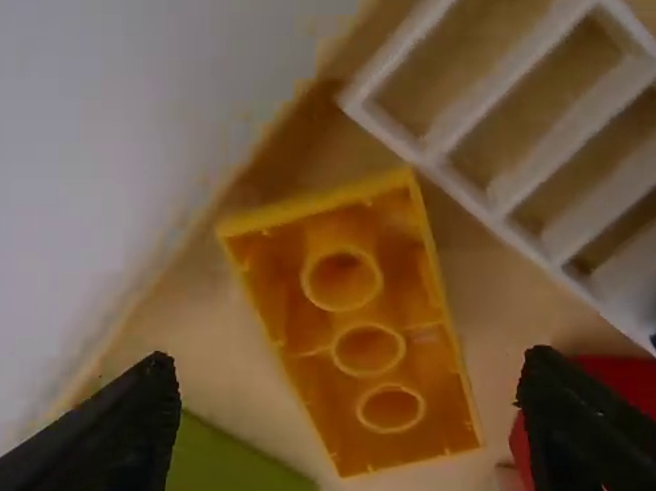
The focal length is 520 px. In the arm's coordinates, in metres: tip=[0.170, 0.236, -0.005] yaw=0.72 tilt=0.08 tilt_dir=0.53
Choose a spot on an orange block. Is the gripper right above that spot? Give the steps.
Orange block: at (380, 326)
Going straight down, the gripper lands at: (349, 368)
Offset right in the picture ≈ 0.006 m
Offset up in the picture ≈ 0.010 m
Picture right, in the arm's axes = (cos(yaw), sin(yaw)) = (cos(0.72), sin(0.72)) = (0.752, 0.659)
Picture up, in the arm's axes = (-sin(yaw), cos(yaw)) = (-0.659, 0.752)
Move = offset right × picture right + offset up × picture up = 0.006 × (0.752, 0.659) + 0.010 × (-0.659, 0.752) = (-0.002, 0.011) m
New position = tip + move = (0.170, 0.236) + (-0.002, 0.011) = (0.168, 0.247) m
Distance to move = √((-0.002)² + 0.011²) = 0.011 m
Lined up (within 0.02 m)? 0.011 < 0.02, so yes
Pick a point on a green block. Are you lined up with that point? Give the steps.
Green block: at (231, 467)
Going straight down, the gripper lands at: (349, 368)
Offset right in the picture ≈ -0.030 m
Offset up in the picture ≈ -0.051 m
Picture right, in the arm's axes = (cos(yaw), sin(yaw)) = (cos(0.72), sin(0.72)) = (0.752, 0.659)
Picture up, in the arm's axes = (-sin(yaw), cos(yaw)) = (-0.659, 0.752)
Move = offset right × picture right + offset up × picture up = -0.030 × (0.752, 0.659) + (-0.051) × (-0.659, 0.752) = (0.011, -0.058) m
New position = tip + move = (0.170, 0.236) + (0.011, -0.058) = (0.181, 0.178) m
Distance to move = √(0.011² + (-0.058)²) = 0.059 m
Lined up (within 0.02 m)? 0.059 ≥ 0.02, so no
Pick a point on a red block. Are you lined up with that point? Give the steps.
Red block: at (652, 390)
Going straight down, the gripper lands at: (349, 368)
Offset right in the picture ≈ 0.073 m
Offset up in the picture ≈ -0.026 m
Picture right, in the arm's axes = (cos(yaw), sin(yaw)) = (cos(0.72), sin(0.72)) = (0.752, 0.659)
Picture up, in the arm's axes = (-sin(yaw), cos(yaw)) = (-0.659, 0.752)
Move = offset right × picture right + offset up × picture up = 0.073 × (0.752, 0.659) + (-0.026) × (-0.659, 0.752) = (0.072, 0.029) m
New position = tip + move = (0.170, 0.236) + (0.072, 0.029) = (0.242, 0.265) m
Distance to move = √(0.072² + 0.029²) = 0.078 m
Lined up (within 0.02 m)? 0.078 ≥ 0.02, so no
